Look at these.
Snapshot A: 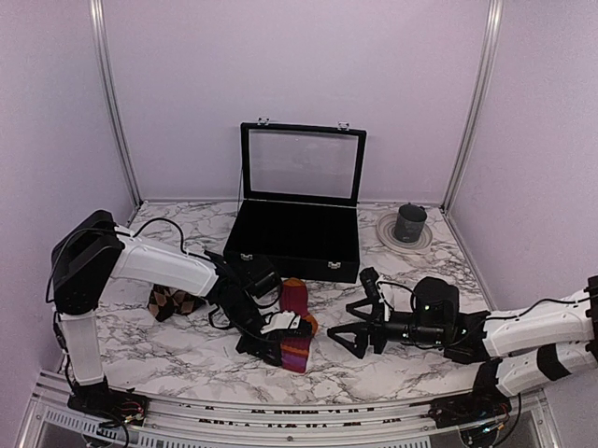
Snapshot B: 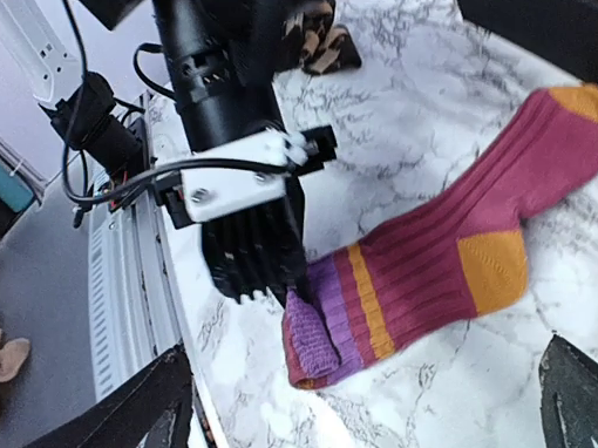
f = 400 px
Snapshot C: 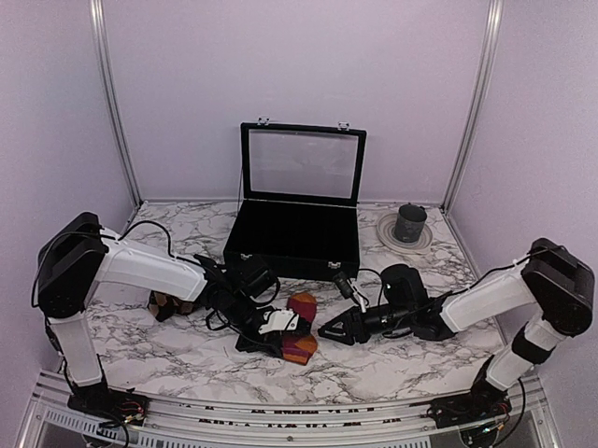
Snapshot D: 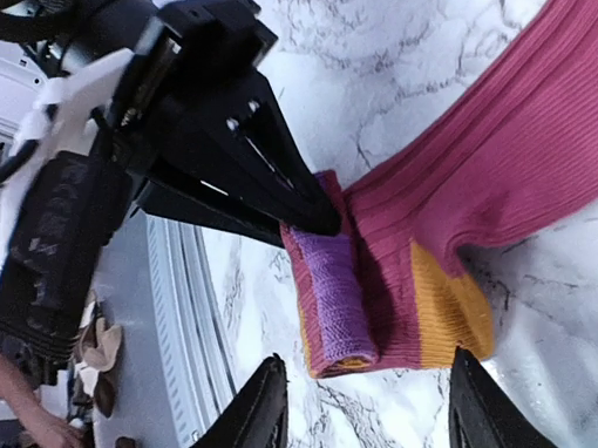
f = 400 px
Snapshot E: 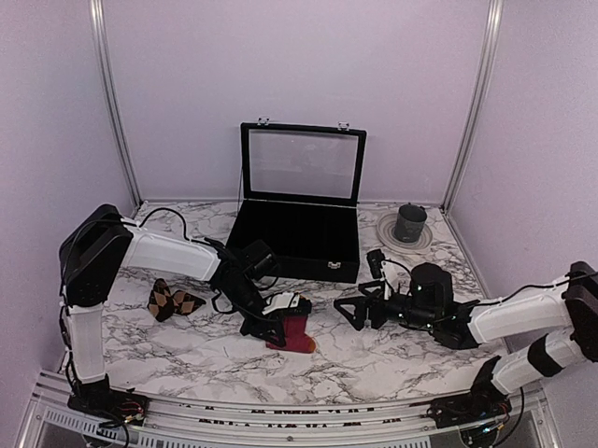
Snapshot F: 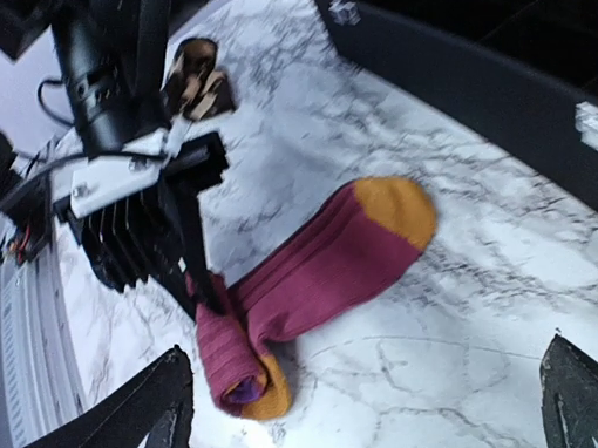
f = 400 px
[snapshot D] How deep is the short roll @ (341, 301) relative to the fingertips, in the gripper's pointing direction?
0.047 meters
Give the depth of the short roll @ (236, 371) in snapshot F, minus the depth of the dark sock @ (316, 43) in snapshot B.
-0.275 meters
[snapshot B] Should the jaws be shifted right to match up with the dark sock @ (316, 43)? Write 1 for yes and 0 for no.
0
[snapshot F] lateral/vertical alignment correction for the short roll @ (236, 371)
left by 0.064 meters; down by 0.082 meters
